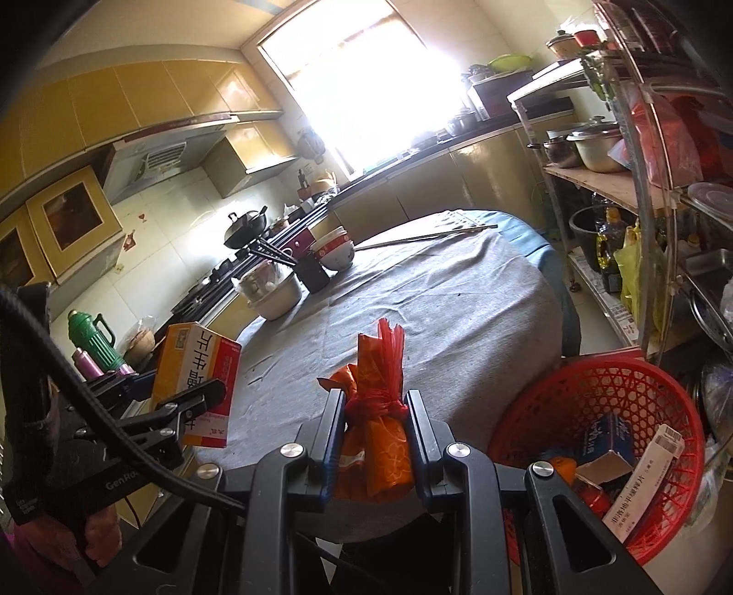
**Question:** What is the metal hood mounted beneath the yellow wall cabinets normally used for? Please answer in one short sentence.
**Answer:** It is normally used to extract smoke, steam and odours produced by cooking.

**Question:** Is it the case that the spot seen at 380,430 is closer to the camera than the surface at 400,105? (Y/N)
**Answer:** Y

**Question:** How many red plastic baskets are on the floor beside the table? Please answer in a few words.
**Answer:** One red basket.

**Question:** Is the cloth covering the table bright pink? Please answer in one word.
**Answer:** No

**Question:** Please report the distance between the lens and the surface at 588,451.
**Answer:** 21.8 cm

